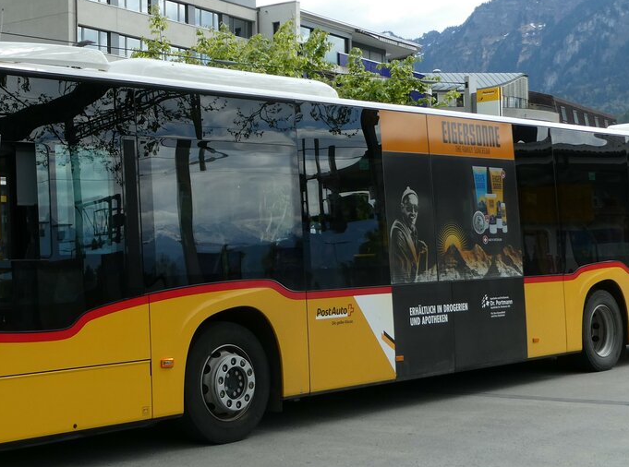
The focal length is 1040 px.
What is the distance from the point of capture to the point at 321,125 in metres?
9.68

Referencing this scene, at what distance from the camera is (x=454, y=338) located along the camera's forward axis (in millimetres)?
10920

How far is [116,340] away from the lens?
7.66m

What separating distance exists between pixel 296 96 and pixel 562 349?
4980 millimetres

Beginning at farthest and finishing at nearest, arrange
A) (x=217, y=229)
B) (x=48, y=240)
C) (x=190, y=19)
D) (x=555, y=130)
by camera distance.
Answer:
(x=190, y=19) > (x=555, y=130) > (x=217, y=229) > (x=48, y=240)

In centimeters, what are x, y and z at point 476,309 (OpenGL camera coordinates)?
(168, -79, -1117)

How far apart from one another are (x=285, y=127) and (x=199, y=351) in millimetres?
2221

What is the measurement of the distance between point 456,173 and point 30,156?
5.35 meters

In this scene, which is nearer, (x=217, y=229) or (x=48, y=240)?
(x=48, y=240)

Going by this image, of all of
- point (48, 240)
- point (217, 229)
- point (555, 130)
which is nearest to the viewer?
point (48, 240)

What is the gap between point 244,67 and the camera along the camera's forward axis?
30725 mm

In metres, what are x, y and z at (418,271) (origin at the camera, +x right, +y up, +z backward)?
(1.03, -0.37, -10.53)

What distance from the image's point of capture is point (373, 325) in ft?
32.5

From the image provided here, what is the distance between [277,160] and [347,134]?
103 cm

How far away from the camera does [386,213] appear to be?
404 inches

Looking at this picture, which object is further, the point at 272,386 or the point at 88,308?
the point at 272,386

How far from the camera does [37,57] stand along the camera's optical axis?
24.3ft

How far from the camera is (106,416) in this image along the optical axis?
24.9ft

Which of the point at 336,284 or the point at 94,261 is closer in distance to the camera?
the point at 94,261

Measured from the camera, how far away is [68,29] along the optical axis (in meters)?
57.5

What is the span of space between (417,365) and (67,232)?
4347 mm

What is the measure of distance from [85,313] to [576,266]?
7.12 meters

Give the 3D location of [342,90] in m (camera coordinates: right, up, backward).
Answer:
(0.84, 4.28, -31.29)
